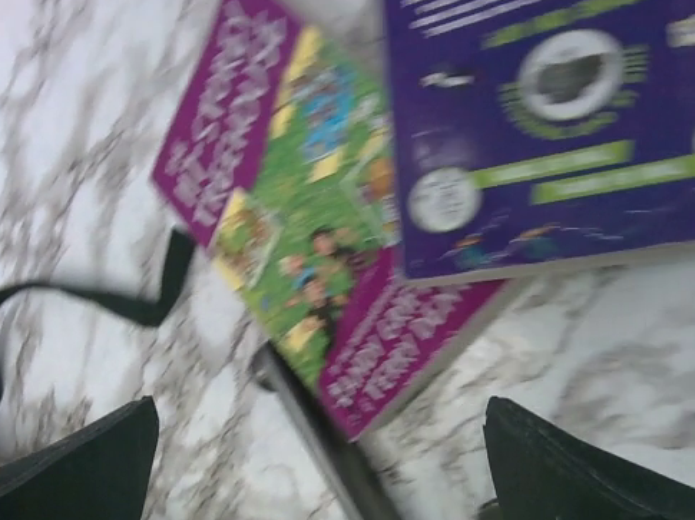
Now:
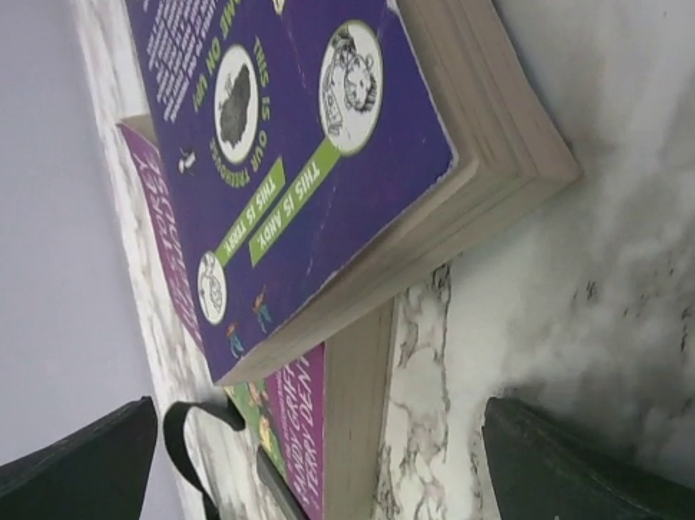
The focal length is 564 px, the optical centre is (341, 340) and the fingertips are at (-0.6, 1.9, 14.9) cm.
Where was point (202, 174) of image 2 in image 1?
[473, 102]
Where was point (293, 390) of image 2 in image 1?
[415, 303]
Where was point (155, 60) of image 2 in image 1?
out of view
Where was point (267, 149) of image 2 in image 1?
[612, 127]
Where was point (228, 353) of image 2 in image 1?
[448, 260]
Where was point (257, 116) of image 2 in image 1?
[608, 98]
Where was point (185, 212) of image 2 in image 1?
[421, 122]
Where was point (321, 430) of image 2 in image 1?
[443, 343]
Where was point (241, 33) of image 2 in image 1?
[620, 28]
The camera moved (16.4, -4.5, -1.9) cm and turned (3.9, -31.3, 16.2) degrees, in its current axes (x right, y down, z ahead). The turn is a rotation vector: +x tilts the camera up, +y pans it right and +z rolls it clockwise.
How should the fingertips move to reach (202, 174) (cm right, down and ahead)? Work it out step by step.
Same point in image 1: (473, 102)
Lens distortion: small
Corrected for the turn = (473, 102) rotated by (-3.9, 31.3, -16.2) degrees = (773, -2)
Parallax in x = 773 - 202 = 571 px
Pixels from centre = 773 - 341 = 432 px
Depth = (focal length * move right - pixels from centre * move ahead) / parallax = (564 * 16.4 - 432 * (-1.9)) / 571 = (9249.6 - (-820.8)) / 571 = 10070.4 / 571 = 17.6 cm
Right of the camera = (x - centre x) * depth / focal length = (202 - 341) * 17.6 / 564 = -4.3 cm
Down from the camera = (y - centre y) * depth / focal length = (174 - 340) * 17.6 / 564 = -5.2 cm
From the fingertips = (right, down, depth) - fingertips = (-4.3, -5.2, 17.6) - (-0.6, 1.9, 14.9) = (-3.7, -7.1, 2.7) cm
Between the fingers? no
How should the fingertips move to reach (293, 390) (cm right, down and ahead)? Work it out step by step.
Same point in image 1: (415, 303)
Lens distortion: small
Corrected for the turn = (415, 303) rotated by (-3.9, 31.3, -16.2) degrees = (775, 261)
Parallax in x = 775 - 293 = 482 px
Pixels from centre = 775 - 341 = 434 px
Depth = (focal length * move right - pixels from centre * move ahead) / parallax = (564 * 16.4 - 434 * (-1.9)) / 482 = (9249.6 - (-824.6)) / 482 = 10074.2 / 482 = 20.9 cm
Right of the camera = (x - centre x) * depth / focal length = (293 - 341) * 20.9 / 564 = -1.8 cm
Down from the camera = (y - centre y) * depth / focal length = (390 - 340) * 20.9 / 564 = 1.9 cm
From the fingertips = (right, down, depth) - fingertips = (-1.8, 1.9, 20.9) - (-0.6, 1.9, 14.9) = (-1.2, 0.0, 6.0) cm
Between the fingers? no
